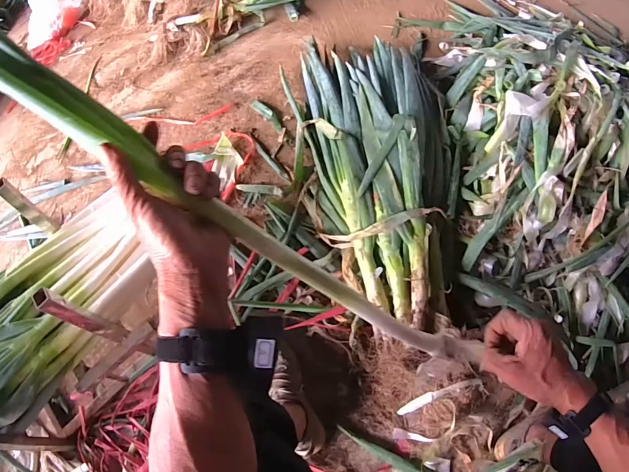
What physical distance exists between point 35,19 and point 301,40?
57.24 inches

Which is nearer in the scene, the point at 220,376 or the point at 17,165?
the point at 220,376

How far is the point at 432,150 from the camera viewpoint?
0.883 m

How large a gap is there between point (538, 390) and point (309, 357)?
583 millimetres

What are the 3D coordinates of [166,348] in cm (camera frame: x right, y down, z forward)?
(-11.8, 8.9, 29.3)

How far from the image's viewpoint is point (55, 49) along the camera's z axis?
4.658ft

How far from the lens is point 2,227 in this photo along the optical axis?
3.415ft

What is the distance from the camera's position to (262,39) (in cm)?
128.2

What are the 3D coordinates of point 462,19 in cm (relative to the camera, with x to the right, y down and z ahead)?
(54.5, -80.8, 125.2)

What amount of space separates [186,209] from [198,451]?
0.667ft

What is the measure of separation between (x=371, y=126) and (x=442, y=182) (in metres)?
0.212

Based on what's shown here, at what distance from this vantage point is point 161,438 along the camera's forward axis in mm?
272

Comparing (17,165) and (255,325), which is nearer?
(255,325)

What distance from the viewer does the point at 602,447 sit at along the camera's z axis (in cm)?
27.5

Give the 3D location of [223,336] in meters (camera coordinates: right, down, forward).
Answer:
(-0.072, 0.079, 0.302)

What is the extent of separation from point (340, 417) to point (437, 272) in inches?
14.46

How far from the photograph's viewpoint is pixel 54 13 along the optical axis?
1388 millimetres

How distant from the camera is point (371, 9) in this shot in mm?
1325

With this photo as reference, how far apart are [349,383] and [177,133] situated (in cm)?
84.1

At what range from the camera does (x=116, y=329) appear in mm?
676
